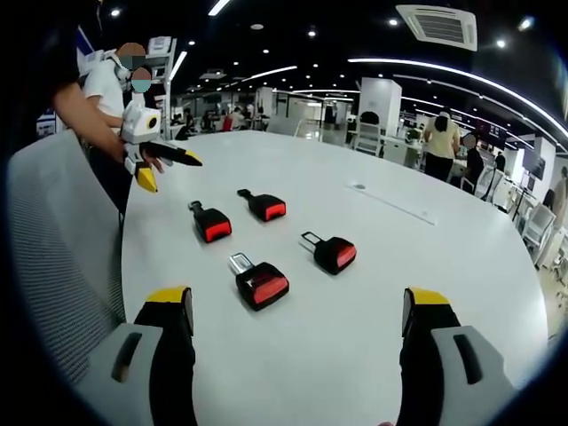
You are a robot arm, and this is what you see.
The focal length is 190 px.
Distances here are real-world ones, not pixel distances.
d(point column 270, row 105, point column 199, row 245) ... 7015 millimeters.
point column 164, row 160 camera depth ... 319 millimeters.
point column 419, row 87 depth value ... 3948 millimeters.
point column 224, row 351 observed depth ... 140 millimeters.
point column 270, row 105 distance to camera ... 6068 millimeters.
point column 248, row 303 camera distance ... 195 millimeters.
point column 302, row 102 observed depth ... 5951 millimeters.
